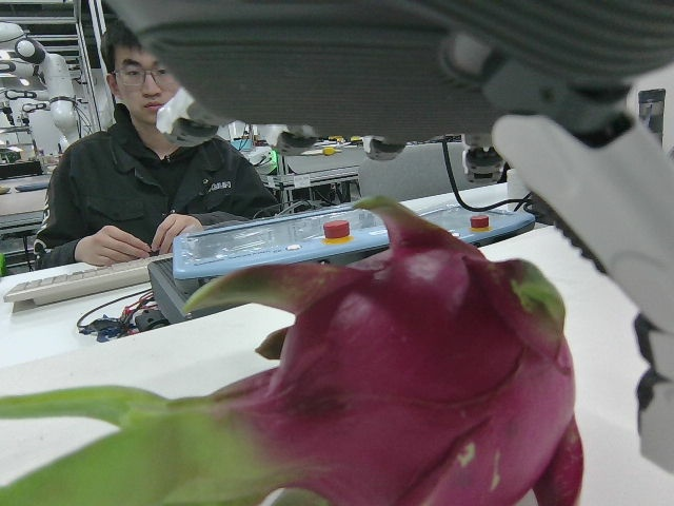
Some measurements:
### Along the viewing direction, how far away is the fruit at pixel <421, 359>? Roughly is fine.
14 cm

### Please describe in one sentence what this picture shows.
A dragon fruit is in the foreground beneath parts of a robotic hand, while a person sits behind a white table with a keyboard and light blue equipment bearing red buttons.

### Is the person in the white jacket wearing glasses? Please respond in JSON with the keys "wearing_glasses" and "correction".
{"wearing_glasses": true, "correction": "The jacket is black, not white."}

### Let me know the depth of the surface at <177, 332>. Roughly is fine.
37 cm

### Range to the seated person at pixel <127, 179>? Roughly is fine.
117 cm

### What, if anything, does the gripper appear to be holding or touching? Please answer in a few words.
Nothing, as far as is visible.

### The spot at pixel <369, 63> from the fruit at pixel <421, 359>, distance? Roughly is fine.
9 cm

